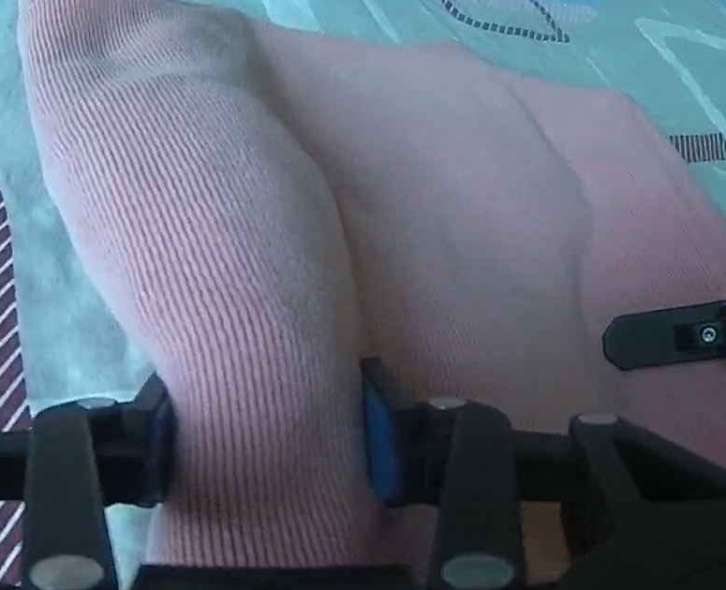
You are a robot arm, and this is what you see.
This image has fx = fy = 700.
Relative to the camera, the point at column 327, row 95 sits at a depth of 9 inches.
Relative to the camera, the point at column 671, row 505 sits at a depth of 3 inches.
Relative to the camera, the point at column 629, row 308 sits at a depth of 9 inches.
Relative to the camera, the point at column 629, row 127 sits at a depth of 11 inches.
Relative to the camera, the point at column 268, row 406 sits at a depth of 5 inches.
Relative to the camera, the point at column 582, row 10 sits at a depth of 20 inches.
